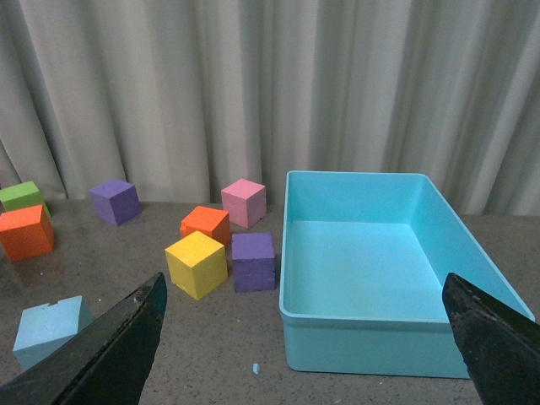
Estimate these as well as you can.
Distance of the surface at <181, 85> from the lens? ~591 millimeters
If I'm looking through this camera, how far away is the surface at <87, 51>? ~568 millimeters
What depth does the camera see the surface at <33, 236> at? ~538 millimeters
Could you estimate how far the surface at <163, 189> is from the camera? ~704 millimeters
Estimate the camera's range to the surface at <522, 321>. ~77 millimeters
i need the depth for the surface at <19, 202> ~609 millimeters
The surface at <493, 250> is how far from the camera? ~566 millimeters
